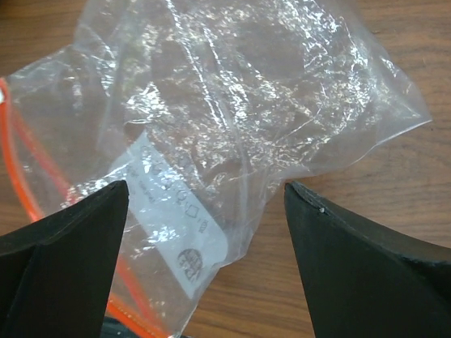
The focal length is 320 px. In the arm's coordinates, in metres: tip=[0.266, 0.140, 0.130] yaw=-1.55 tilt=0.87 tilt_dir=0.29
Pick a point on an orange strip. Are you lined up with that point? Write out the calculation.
Orange strip: pixel (117, 309)
Where the gripper would land if it went straight down: (250, 163)
Error right in the picture ≈ -0.082 m
Error up in the picture ≈ -0.099 m
Picture right, in the arm's axes = (cos(yaw), sin(yaw)) = (cos(-1.55), sin(-1.55)) = (0.021, -1.000)
Picture up, in the arm's axes = (-sin(yaw), cos(yaw)) = (1.000, 0.021)
Move = error right * picture right + error up * picture up = -0.082 * (0.021, -1.000) + (-0.099) * (1.000, 0.021) = (-0.101, 0.080) m
Goal = tip + move = (0.266, 0.140) + (-0.101, 0.080) = (0.165, 0.220) m
Distance to move = sqrt((-0.101)^2 + 0.080^2) = 0.129 m
Lined up (within 0.02 m)? 0.129 >= 0.02, so no
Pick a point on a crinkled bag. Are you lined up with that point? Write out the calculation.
Crinkled bag: pixel (223, 74)
Where the gripper would land if it went straight down: (250, 163)
Error right in the picture ≈ -0.022 m
Error up in the picture ≈ 0.073 m
Picture right, in the arm's axes = (cos(yaw), sin(yaw)) = (cos(-1.55), sin(-1.55)) = (0.021, -1.000)
Picture up, in the arm's axes = (-sin(yaw), cos(yaw)) = (1.000, 0.021)
Move = error right * picture right + error up * picture up = -0.022 * (0.021, -1.000) + 0.073 * (1.000, 0.021) = (0.073, 0.024) m
Goal = tip + move = (0.266, 0.140) + (0.073, 0.024) = (0.339, 0.164) m
Distance to move = sqrt(0.073^2 + 0.024^2) = 0.077 m
Lined up (within 0.02 m)? 0.077 >= 0.02, so no
